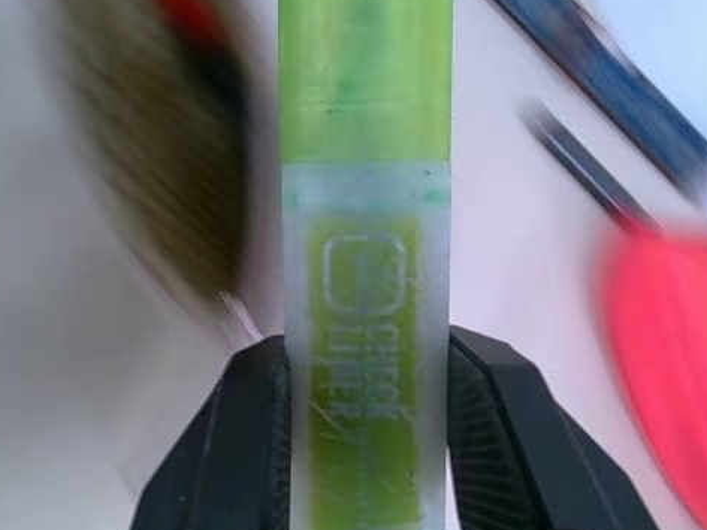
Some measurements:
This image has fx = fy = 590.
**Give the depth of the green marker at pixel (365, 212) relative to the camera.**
8.5 centimetres

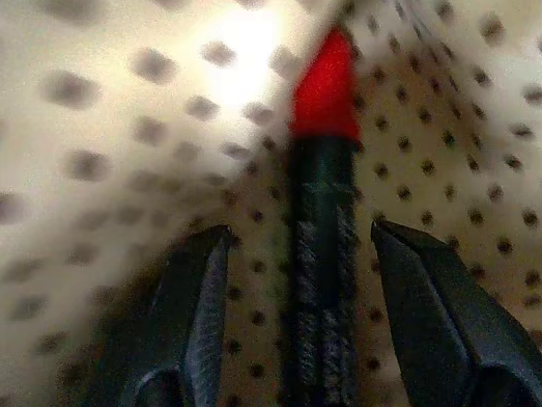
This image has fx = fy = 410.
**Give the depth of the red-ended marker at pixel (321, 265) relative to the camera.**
10.1 centimetres

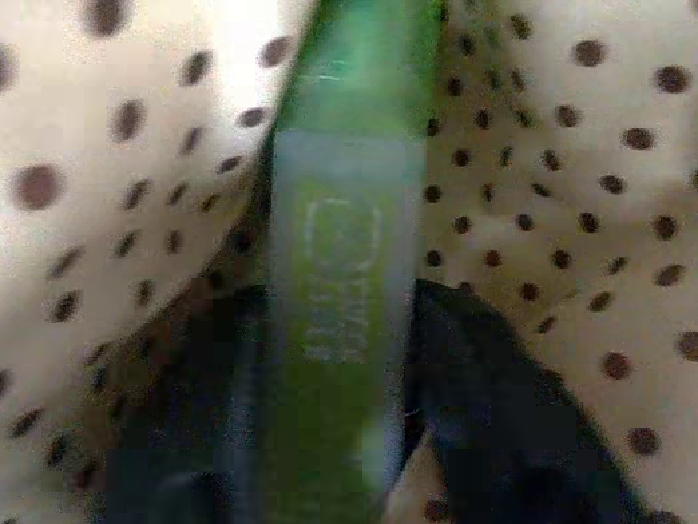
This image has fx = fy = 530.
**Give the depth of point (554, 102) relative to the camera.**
9.3 centimetres

